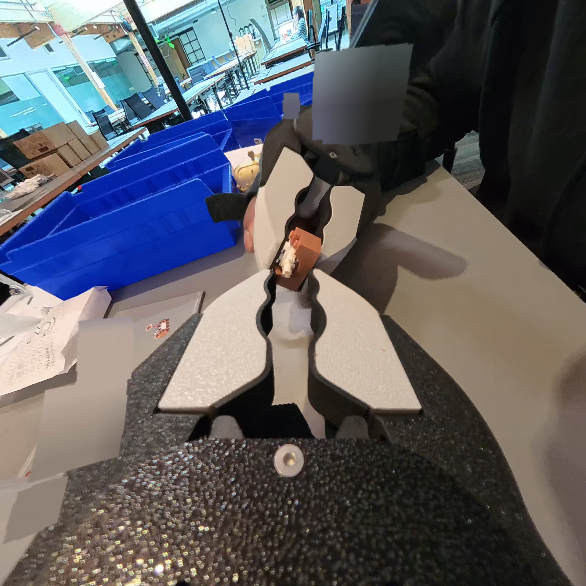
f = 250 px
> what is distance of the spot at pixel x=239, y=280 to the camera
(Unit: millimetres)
It's about 298 mm away.
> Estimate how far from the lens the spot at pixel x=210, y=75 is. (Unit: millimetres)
Looks like 4708 mm.
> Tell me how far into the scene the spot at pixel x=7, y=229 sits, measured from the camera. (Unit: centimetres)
That's 133.3 cm.
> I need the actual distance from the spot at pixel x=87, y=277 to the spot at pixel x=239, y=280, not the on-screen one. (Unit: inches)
It's about 8.6 in.
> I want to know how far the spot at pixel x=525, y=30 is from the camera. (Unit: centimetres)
Maybe 18.8 cm.
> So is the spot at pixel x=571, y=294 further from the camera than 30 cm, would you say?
No.
